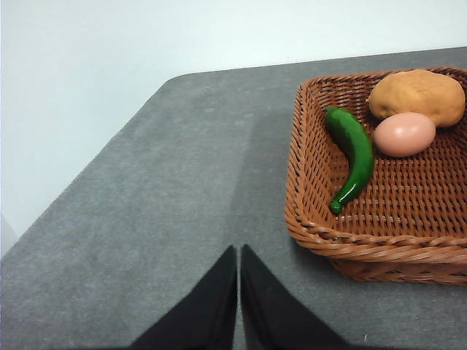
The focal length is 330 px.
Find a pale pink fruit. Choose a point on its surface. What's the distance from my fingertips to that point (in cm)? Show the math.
Where the fingertips would meet: at (241, 254), depth: about 12.3 cm
Pale pink fruit: at (403, 133), depth: about 32.0 cm
Ahead = object depth - fingertip depth = 32.0 - 12.3 = 19.7 cm
Right of the fingertips: about 15.7 cm
Down from the fingertips: about -7.0 cm
Distance = sqrt(ahead^2 + right^2 + down^2) = sqrt(19.7^2 + 15.7^2 + (-7.0)^2) = 26.1 cm
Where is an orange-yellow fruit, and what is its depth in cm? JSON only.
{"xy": [417, 95], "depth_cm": 34.1}
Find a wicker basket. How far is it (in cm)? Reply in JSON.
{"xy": [314, 227], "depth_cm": 20.4}
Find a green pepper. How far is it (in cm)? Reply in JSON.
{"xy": [354, 156], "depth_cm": 31.4}
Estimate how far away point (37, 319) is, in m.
0.251
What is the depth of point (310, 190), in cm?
25.6
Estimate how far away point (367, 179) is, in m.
0.296
